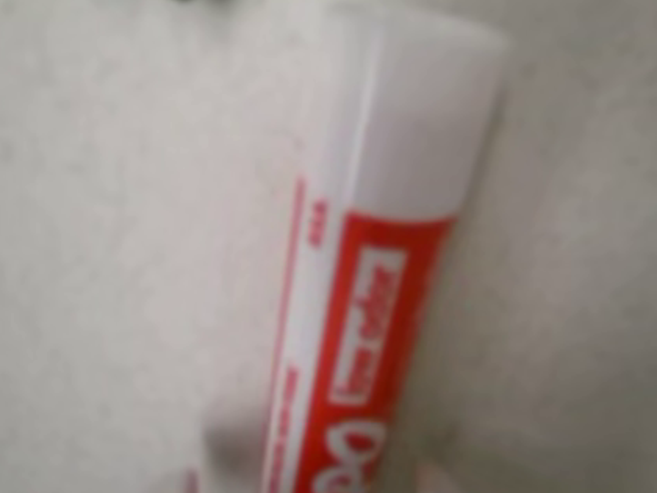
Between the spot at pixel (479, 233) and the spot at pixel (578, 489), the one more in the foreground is the spot at pixel (479, 233).
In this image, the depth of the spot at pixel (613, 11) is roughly 6 centimeters.
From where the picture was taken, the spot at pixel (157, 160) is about 7 centimeters away.
